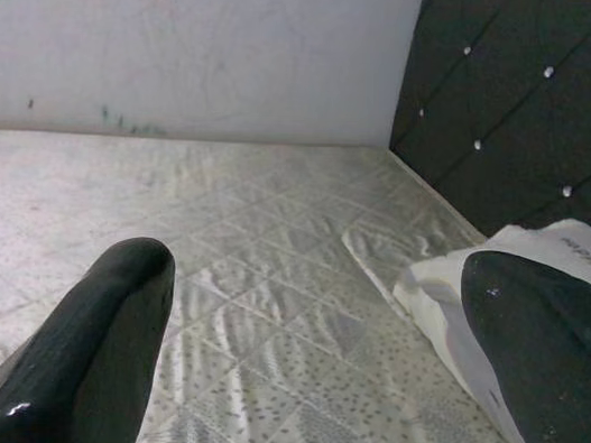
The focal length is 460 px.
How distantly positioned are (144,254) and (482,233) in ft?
3.351

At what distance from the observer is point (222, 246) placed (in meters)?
0.838

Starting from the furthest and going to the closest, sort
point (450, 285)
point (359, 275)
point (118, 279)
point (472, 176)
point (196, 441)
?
point (472, 176) → point (359, 275) → point (450, 285) → point (196, 441) → point (118, 279)

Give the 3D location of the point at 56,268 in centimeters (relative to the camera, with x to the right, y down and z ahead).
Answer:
(-37.9, 7.5, 71.7)

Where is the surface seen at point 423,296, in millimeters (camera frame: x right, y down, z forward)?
(193, 114, 687)

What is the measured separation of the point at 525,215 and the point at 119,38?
3.454 feet

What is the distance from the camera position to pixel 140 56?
1210 millimetres

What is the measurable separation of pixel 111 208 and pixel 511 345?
92.2cm

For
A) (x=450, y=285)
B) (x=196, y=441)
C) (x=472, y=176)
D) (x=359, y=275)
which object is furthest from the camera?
(x=472, y=176)

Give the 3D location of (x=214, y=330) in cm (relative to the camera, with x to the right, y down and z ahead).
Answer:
(-11.4, 15.4, 64.0)

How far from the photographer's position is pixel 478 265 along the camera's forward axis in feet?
0.317

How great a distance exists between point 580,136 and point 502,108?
20.5cm

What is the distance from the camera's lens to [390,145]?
4.712 ft

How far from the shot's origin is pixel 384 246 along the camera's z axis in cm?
91.9

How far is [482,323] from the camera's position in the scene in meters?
0.095

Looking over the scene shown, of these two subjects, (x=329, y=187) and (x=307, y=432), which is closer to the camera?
(x=307, y=432)

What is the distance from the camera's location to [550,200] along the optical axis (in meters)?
0.835

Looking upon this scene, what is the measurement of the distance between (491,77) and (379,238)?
422 millimetres

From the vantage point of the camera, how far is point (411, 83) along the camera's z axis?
131.0 cm

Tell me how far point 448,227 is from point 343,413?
600 mm

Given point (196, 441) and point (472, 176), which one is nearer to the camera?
point (196, 441)

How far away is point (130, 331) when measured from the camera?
78mm

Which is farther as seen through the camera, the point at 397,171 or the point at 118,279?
the point at 397,171
